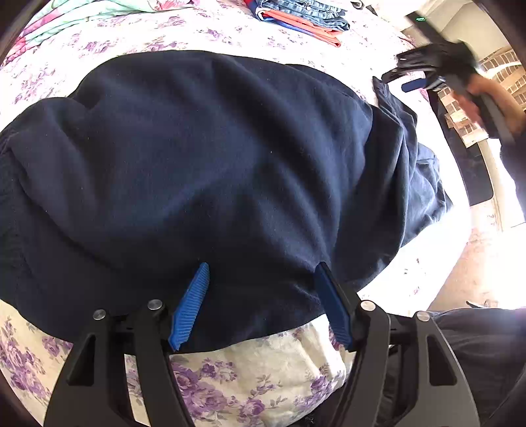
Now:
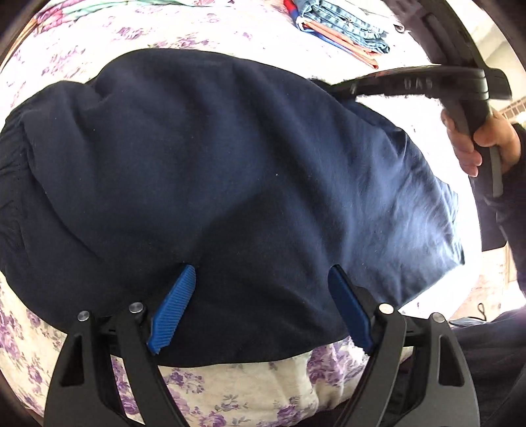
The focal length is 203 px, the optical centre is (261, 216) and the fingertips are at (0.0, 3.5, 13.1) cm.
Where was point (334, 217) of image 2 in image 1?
[327, 188]
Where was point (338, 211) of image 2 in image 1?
[329, 182]
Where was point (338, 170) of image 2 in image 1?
[324, 144]
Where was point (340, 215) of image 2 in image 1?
[332, 185]
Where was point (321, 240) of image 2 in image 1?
[318, 213]
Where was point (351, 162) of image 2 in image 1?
[335, 135]
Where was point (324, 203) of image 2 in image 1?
[318, 175]
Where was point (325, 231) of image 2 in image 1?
[320, 203]
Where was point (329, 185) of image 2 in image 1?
[319, 158]
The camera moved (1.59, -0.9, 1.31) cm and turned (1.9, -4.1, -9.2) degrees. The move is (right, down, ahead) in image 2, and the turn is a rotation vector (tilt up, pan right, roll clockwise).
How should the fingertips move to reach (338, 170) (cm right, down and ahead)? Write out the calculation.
Match in image 1: (324, 144)
Lens distortion: too large to triangulate
Estimated depth ≈ 14.5 cm
Right of the camera ≈ 5.9 cm
Down from the camera ≈ -3.5 cm
Offset = (right, down, depth) − fingertips = (5.9, -3.5, 14.5) − (0.0, 3.5, 13.1) = (5.9, -7.0, 1.4) cm
Between the fingers? no
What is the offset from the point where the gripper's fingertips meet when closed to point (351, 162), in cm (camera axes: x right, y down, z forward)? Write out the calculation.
Match in image 1: (335, 135)
Lens distortion: too large to triangulate
Estimated depth ≈ 15.5 cm
Right of the camera ≈ 7.6 cm
Down from the camera ≈ -4.6 cm
Offset = (right, down, depth) − fingertips = (7.6, -4.6, 15.5) − (0.0, 3.5, 13.1) = (7.6, -8.1, 2.4) cm
Between the fingers? no
